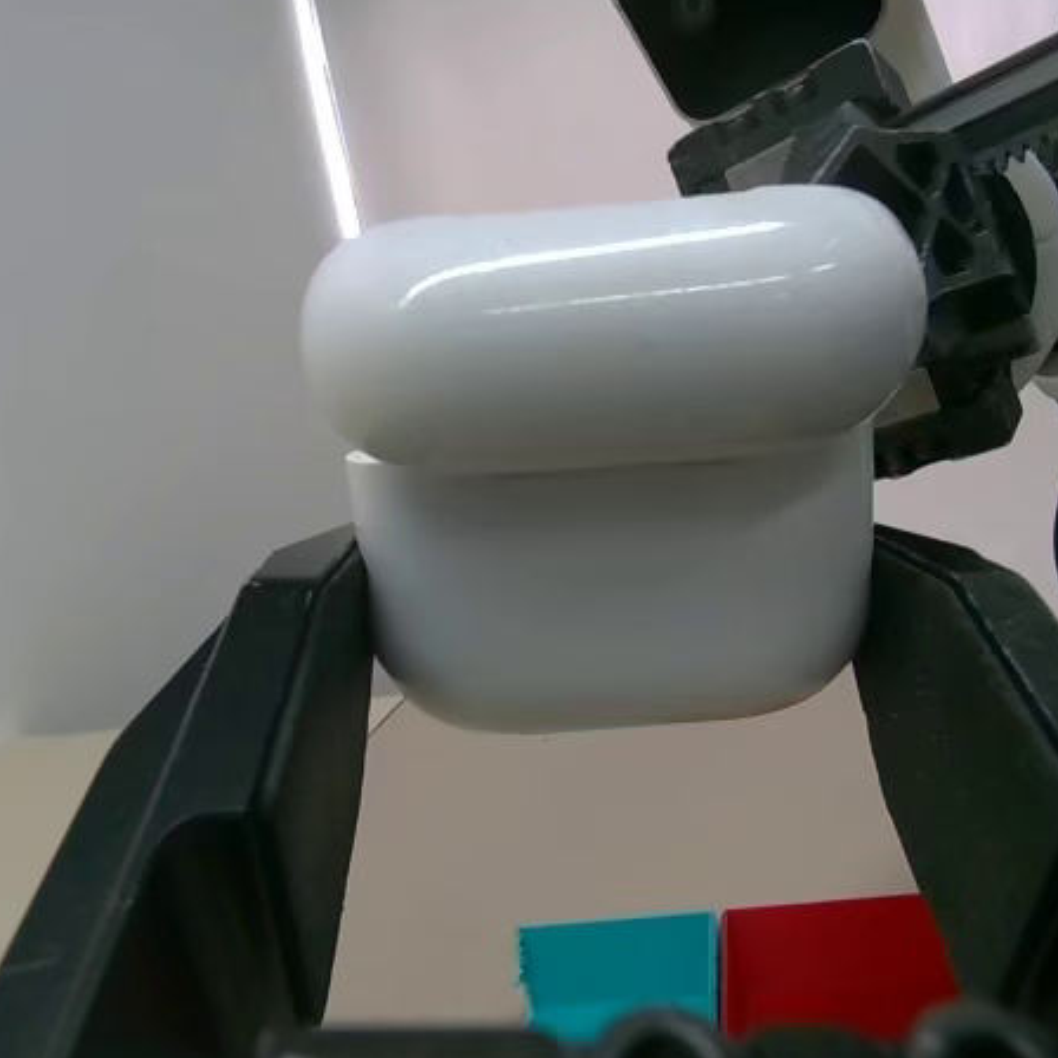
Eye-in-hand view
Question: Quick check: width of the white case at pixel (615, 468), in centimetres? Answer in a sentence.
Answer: The true width of the white case at pixel (615, 468) is 4.7 centimetres.

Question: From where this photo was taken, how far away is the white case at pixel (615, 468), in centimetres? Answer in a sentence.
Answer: Relative to the camera, the white case at pixel (615, 468) sits at a depth of 8.1 centimetres.

